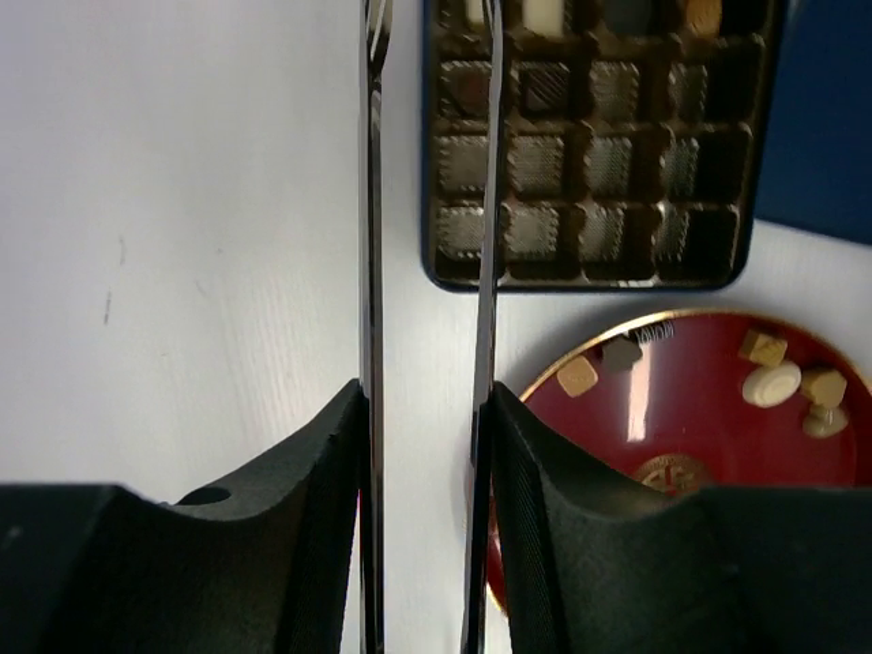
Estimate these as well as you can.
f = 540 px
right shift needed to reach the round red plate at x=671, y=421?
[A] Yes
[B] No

[A] Yes

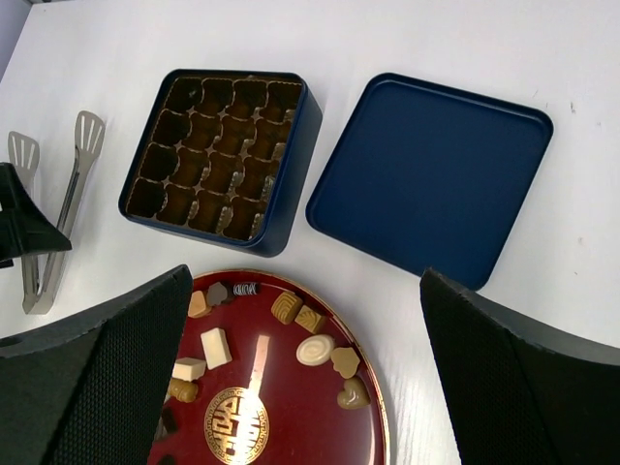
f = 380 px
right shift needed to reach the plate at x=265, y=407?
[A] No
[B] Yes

[A] No

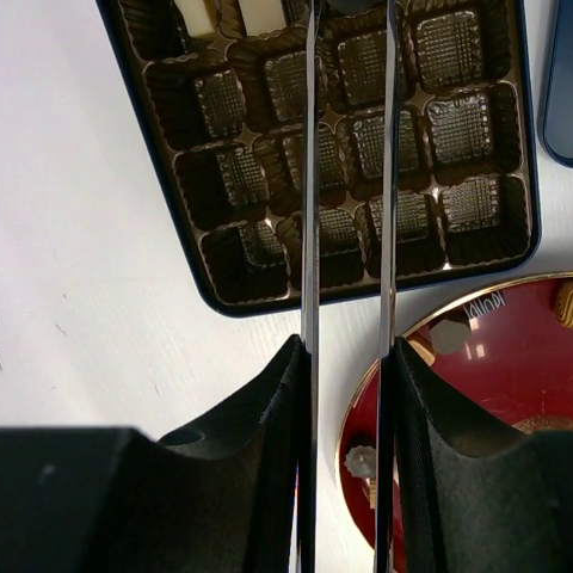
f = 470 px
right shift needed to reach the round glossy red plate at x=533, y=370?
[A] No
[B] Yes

[B] Yes

